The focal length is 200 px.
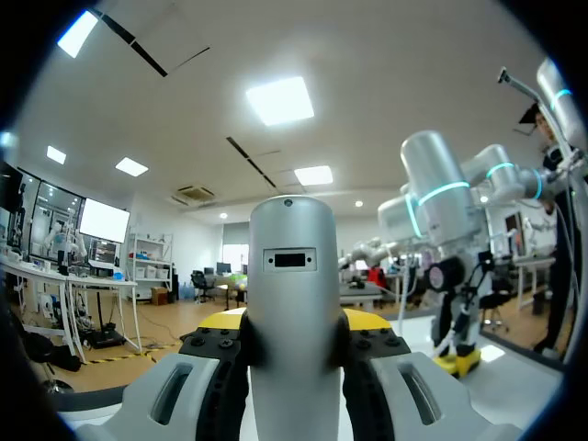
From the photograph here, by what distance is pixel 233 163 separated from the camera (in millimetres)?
2994

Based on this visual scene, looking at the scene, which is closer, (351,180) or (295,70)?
(295,70)

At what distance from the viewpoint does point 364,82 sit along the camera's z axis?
4.887 ft

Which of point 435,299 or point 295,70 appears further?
point 435,299

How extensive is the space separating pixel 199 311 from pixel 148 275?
4.997 ft

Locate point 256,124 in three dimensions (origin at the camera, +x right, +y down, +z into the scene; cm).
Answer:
(-52.0, -127.9, 214.1)

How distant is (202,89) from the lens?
4.844 ft

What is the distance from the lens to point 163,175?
117.97 inches

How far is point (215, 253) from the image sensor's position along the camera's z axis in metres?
5.82

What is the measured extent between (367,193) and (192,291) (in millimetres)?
5174

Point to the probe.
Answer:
(292, 277)

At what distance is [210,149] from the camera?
8.268 ft

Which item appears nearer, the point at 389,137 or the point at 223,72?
the point at 223,72

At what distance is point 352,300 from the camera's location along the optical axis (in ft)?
4.78

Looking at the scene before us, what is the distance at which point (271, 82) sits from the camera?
5.044 feet

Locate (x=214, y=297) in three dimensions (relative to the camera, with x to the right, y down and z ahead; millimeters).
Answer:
(-2236, 1855, 4607)

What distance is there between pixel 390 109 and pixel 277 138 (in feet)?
4.99

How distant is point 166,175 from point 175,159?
0.72m
